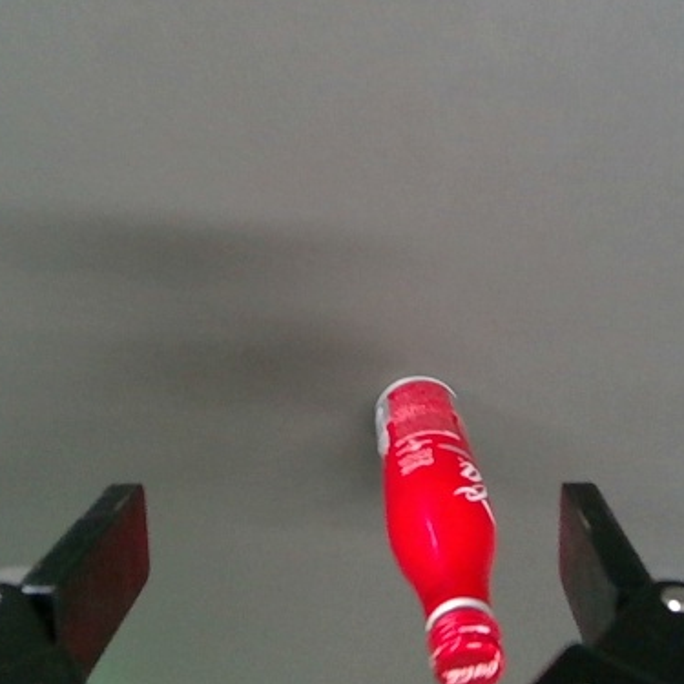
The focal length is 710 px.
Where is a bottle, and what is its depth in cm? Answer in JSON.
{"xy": [440, 518], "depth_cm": 30.4}
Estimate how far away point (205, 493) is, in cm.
44.3
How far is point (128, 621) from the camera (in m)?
0.469
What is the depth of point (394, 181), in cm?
39.2
